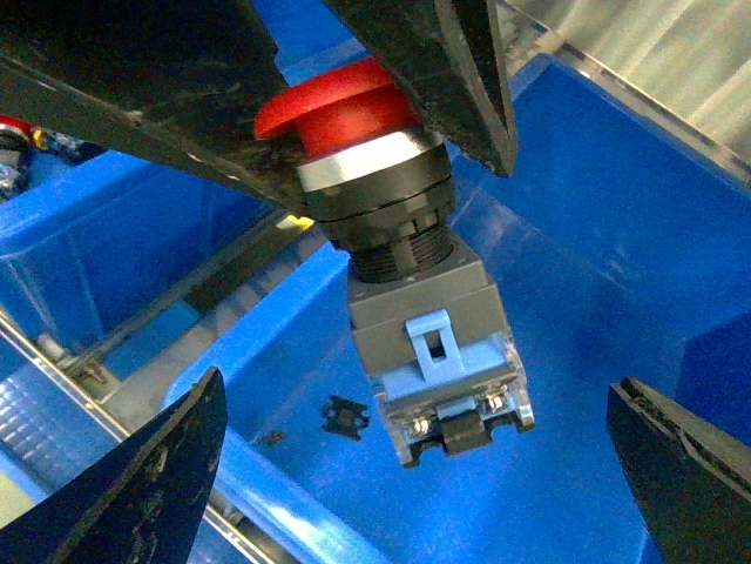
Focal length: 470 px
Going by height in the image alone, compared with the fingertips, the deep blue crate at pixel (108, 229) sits higher.
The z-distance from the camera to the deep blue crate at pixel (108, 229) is 10.3 inches.
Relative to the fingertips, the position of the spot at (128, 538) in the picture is lower.
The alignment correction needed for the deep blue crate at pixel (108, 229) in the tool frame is 6.3 inches left and 1.3 inches down.
